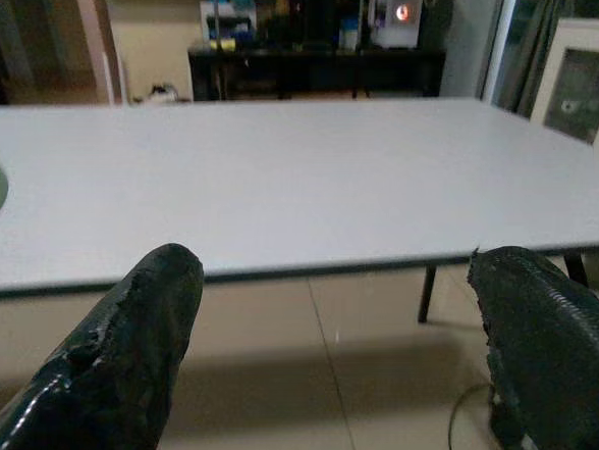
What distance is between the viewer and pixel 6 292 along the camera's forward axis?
32.2cm

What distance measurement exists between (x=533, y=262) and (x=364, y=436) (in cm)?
97.3

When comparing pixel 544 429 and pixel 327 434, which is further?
pixel 327 434

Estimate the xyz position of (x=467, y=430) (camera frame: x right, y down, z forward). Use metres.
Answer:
(0.392, 0.479, 0.957)

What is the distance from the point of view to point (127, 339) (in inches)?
2.60

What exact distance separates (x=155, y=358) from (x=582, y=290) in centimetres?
7.5

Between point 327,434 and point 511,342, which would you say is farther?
point 327,434

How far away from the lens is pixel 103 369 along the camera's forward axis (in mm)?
61

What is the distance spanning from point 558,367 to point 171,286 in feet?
0.238

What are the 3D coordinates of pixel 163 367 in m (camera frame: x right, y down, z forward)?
(-0.025, 0.026, 0.075)

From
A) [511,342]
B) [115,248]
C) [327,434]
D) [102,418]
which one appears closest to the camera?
[102,418]

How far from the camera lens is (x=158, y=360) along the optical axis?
0.240 feet

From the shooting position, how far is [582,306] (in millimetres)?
68

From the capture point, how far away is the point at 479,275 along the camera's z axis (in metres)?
0.097

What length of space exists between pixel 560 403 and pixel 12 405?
0.282ft

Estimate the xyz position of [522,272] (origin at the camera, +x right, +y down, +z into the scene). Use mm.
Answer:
(43, 9, 80)

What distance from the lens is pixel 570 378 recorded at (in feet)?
0.221

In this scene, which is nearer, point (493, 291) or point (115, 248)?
point (493, 291)

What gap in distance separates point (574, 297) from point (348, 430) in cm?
98.4

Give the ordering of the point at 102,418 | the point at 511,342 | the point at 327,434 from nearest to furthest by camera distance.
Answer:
the point at 102,418, the point at 511,342, the point at 327,434

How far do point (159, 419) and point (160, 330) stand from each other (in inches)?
0.61

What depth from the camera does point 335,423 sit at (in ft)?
3.134

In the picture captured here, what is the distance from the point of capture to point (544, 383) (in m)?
0.074
